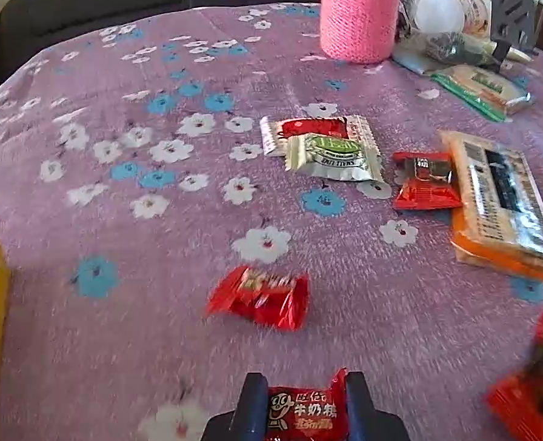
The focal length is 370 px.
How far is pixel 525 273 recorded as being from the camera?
0.158 m

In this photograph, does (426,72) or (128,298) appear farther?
(426,72)

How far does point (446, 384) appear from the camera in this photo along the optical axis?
12.7 centimetres

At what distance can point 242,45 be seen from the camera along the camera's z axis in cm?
39.7

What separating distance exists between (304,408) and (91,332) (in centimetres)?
10.0

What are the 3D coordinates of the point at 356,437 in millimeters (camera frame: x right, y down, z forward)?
(22, 56, 83)

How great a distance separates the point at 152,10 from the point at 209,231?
131.5 centimetres

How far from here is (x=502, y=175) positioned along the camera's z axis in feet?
0.648

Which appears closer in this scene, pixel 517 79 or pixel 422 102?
pixel 422 102

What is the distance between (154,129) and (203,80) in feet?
0.198

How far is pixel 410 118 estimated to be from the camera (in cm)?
25.8

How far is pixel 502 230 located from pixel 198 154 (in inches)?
7.14

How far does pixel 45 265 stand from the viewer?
0.570 feet

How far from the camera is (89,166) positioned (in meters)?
0.229

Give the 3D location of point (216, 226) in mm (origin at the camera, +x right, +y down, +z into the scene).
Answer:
(-28, 3, 188)

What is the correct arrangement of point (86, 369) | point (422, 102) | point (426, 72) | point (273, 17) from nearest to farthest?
point (86, 369) < point (422, 102) < point (426, 72) < point (273, 17)

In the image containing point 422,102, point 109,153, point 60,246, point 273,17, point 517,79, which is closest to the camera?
point 60,246

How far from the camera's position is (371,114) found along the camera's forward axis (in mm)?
267

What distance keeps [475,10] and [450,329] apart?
1.542ft

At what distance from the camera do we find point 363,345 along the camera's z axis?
0.141 meters

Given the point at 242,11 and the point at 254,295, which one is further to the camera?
the point at 242,11

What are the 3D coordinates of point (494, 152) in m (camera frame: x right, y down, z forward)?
(0.145, -0.051, 0.215)

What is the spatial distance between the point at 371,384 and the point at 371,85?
0.263 metres
